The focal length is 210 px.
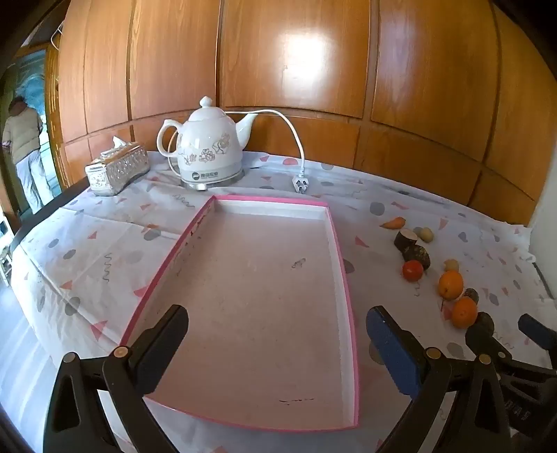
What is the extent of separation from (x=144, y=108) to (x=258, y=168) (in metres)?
0.459

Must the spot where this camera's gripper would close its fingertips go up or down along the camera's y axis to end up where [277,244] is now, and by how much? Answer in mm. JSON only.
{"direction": "up", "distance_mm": 33}

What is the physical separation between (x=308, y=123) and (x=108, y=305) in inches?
20.59

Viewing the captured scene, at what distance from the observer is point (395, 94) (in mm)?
346

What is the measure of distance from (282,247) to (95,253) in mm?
295

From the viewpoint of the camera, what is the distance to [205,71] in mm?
408

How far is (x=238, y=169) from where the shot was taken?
0.448 m

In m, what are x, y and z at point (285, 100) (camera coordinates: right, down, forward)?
(0.021, -0.338, 0.429)

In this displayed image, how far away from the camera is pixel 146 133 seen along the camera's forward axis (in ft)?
1.816

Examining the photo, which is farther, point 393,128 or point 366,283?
point 393,128

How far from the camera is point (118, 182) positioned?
416mm

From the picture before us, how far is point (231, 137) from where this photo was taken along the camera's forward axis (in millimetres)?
382

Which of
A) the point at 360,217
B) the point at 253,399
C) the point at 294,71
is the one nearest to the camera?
the point at 253,399

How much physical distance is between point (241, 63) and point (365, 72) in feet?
0.968

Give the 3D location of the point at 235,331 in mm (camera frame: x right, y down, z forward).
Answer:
(-37, 79, 177)

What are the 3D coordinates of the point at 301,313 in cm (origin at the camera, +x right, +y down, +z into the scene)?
(2.4, 6.8, 19.6)

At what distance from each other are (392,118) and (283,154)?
29.4 cm

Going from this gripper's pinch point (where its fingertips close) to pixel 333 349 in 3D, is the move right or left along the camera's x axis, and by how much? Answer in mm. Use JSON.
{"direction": "right", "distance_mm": 50}

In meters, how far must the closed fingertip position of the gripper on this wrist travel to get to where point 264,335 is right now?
0.066

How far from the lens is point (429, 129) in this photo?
0.366 meters

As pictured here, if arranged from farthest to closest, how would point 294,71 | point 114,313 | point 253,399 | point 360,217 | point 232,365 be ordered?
point 294,71 → point 360,217 → point 114,313 → point 232,365 → point 253,399

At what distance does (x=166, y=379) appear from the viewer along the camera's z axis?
0.131 meters

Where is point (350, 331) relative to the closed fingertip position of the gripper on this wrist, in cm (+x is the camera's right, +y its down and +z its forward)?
(5.9, 3.6, 2.3)

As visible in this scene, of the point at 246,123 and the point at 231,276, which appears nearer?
the point at 231,276

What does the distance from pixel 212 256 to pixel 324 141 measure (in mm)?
394

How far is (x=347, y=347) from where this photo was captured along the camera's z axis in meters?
0.151

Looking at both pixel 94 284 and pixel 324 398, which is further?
pixel 94 284
